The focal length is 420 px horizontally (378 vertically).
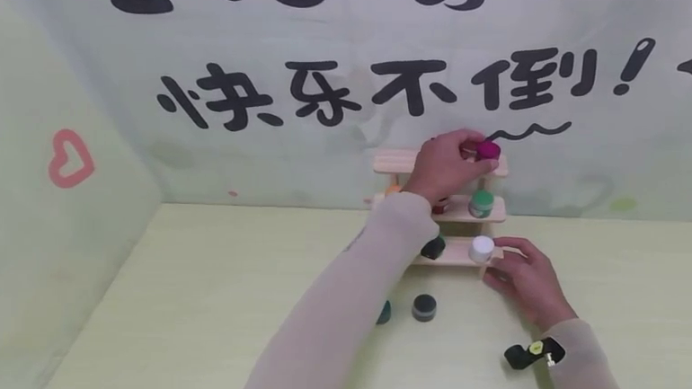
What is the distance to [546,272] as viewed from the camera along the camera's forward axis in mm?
520

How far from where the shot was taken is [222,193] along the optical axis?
0.778 meters

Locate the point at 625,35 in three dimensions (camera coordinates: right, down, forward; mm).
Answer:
(312, -201, 418)

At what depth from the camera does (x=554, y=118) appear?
1.740ft

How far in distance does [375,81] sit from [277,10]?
5.43 inches

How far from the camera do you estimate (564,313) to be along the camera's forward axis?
0.483 meters

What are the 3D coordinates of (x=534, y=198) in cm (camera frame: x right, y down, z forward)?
(33.0, 0.9, 68.8)

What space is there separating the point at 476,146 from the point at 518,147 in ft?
0.238

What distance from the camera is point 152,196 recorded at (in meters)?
0.782

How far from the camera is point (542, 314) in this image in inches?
19.47

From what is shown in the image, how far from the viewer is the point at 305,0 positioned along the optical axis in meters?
0.465

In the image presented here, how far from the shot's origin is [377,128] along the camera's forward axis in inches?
23.85

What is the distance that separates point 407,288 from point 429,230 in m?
0.190

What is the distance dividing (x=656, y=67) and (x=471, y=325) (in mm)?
442

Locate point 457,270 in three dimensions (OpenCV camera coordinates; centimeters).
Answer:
(17.1, 13.1, 62.7)

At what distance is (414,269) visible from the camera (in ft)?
2.116

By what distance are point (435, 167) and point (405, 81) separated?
131 mm

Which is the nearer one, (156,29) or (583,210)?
(156,29)

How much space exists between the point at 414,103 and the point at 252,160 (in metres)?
0.282
